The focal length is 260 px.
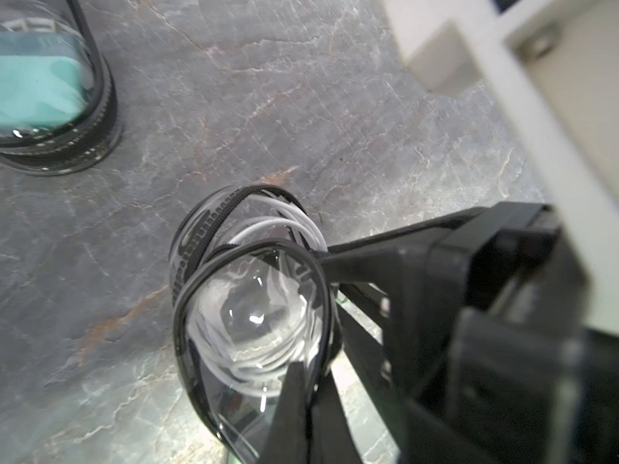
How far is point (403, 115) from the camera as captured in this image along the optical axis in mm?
259

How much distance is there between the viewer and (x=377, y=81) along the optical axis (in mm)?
252

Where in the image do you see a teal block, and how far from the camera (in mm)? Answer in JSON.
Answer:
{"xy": [27, 80], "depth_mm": 122}

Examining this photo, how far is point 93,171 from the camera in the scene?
0.511ft

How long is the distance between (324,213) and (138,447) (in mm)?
181

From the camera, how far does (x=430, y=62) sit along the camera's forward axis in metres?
0.065

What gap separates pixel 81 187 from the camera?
0.500 feet

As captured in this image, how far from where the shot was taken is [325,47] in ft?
0.772

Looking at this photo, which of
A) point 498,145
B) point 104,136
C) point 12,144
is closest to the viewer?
point 12,144

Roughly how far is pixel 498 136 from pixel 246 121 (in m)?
0.294

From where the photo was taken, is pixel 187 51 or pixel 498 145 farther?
pixel 498 145

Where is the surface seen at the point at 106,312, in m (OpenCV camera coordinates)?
(-0.119, 0.044, 0.149)

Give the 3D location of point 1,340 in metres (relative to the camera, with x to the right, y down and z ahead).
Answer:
(-0.160, 0.053, 0.131)

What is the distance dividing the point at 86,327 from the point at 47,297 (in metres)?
0.025

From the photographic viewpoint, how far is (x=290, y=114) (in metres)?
0.212

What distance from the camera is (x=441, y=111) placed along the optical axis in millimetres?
281

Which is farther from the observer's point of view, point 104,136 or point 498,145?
point 498,145

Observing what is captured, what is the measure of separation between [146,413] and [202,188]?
13.2 cm
